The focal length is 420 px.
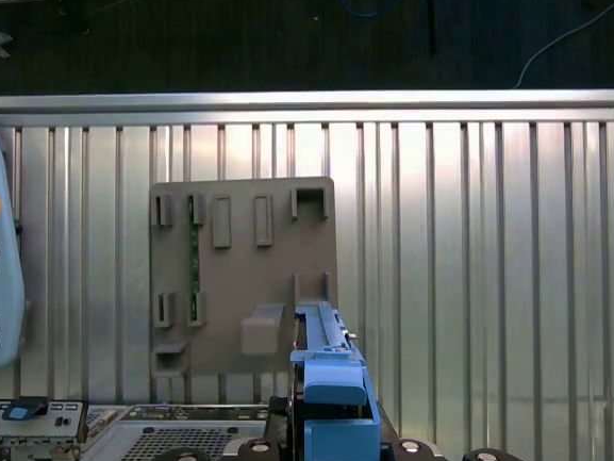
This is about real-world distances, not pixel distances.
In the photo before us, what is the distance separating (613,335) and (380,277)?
0.274m

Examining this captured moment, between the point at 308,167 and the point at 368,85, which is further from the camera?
the point at 368,85

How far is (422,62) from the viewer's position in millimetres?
1337

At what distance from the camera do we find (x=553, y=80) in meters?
1.337

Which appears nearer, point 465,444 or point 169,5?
point 465,444

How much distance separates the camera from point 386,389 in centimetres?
47.4

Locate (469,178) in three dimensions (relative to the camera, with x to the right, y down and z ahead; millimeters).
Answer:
(186, -60, 484)

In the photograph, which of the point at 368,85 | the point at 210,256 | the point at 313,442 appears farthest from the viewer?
the point at 368,85

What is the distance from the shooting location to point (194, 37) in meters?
1.332

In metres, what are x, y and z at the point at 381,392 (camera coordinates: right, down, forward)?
(0.084, 0.183, 0.474)

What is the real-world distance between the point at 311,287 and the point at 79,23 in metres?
1.314

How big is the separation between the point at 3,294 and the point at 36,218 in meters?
0.093

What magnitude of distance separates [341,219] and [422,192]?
99 millimetres

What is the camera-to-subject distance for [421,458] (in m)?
0.103

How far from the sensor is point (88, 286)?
47.7 cm

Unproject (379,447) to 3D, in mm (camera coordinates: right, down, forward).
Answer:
(20, 59, 113)

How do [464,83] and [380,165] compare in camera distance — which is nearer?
[380,165]

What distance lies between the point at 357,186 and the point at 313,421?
384 mm

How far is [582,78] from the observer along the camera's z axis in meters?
1.338

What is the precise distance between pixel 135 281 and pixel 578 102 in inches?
21.57

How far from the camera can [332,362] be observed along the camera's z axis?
12.9cm

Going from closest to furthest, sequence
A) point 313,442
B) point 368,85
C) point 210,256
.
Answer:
point 313,442 → point 210,256 → point 368,85

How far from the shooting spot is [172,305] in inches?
18.10
